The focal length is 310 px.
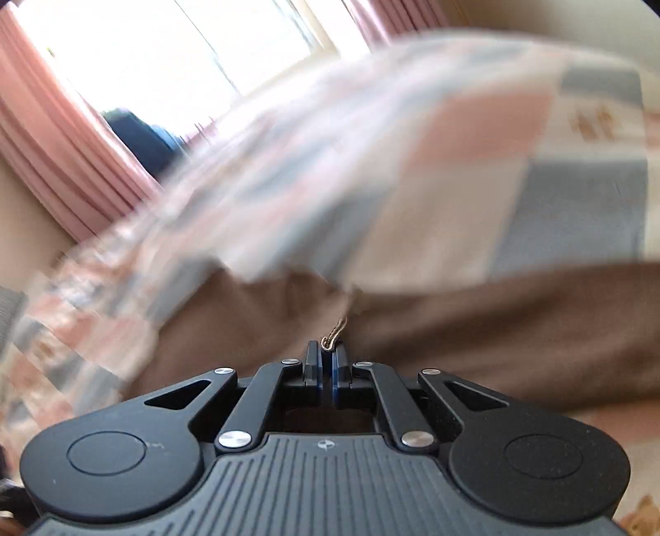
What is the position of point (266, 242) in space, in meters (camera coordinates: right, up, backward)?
(-0.082, 0.050, -0.404)

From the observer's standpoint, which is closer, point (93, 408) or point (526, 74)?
point (526, 74)

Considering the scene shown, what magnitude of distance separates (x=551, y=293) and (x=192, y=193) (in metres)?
0.818

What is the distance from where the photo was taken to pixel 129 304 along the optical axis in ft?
1.928

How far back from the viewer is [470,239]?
0.796 feet

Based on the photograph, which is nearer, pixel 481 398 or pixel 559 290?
pixel 481 398

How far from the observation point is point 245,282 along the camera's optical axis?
1.144ft

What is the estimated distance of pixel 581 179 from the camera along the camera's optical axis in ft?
0.654

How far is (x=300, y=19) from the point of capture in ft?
5.755

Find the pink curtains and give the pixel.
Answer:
[54, 136]

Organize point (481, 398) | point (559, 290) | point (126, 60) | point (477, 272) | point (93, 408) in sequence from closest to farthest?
point (481, 398), point (559, 290), point (477, 272), point (93, 408), point (126, 60)

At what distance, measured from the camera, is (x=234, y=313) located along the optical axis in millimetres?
336

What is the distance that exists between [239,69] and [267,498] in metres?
2.587

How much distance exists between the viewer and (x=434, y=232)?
264 mm

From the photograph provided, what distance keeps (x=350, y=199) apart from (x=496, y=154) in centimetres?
16.6

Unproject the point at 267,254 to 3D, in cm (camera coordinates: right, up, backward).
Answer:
(-7.7, 3.3, -38.3)

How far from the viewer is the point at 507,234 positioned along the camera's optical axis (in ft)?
0.735

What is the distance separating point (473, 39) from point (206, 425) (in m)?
0.848
